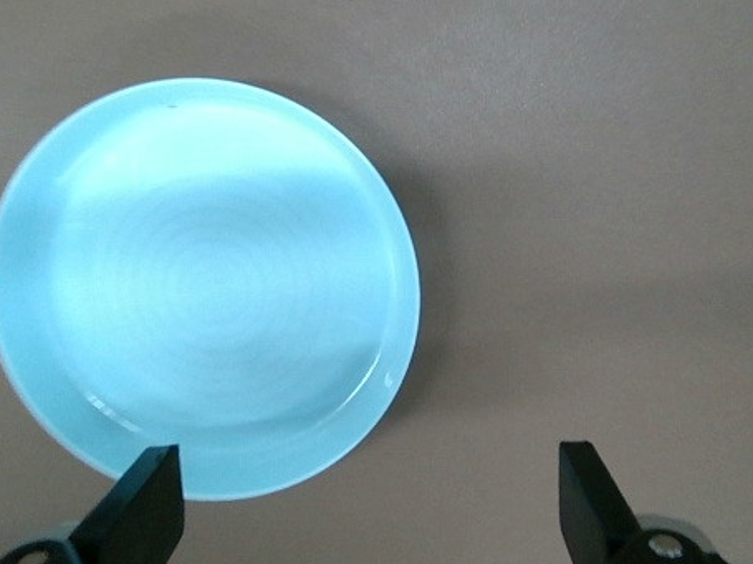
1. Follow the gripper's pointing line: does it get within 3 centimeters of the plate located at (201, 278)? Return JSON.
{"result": false}
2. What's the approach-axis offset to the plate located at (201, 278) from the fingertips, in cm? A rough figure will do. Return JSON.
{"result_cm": 13}
